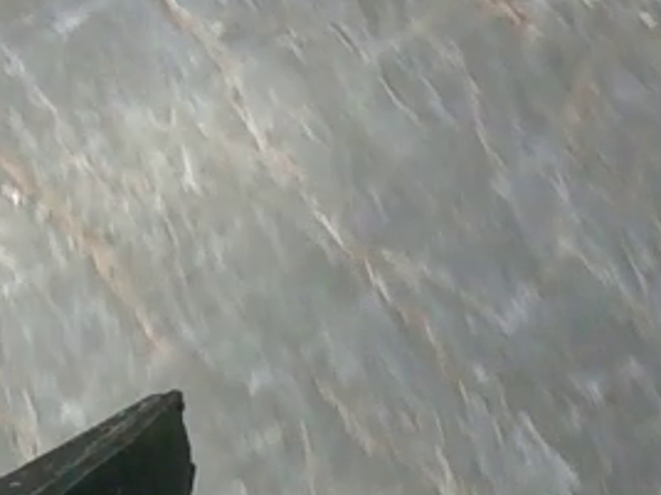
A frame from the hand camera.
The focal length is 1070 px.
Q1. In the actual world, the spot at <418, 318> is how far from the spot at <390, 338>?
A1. 8 mm.

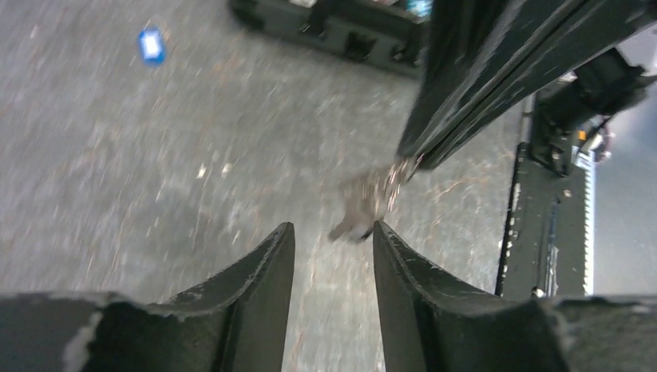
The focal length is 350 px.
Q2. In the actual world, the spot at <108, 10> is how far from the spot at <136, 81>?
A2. 105 mm.

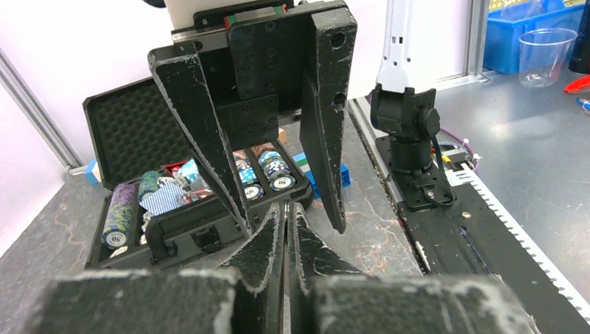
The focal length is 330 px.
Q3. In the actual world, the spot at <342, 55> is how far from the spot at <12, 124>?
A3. 837 mm.

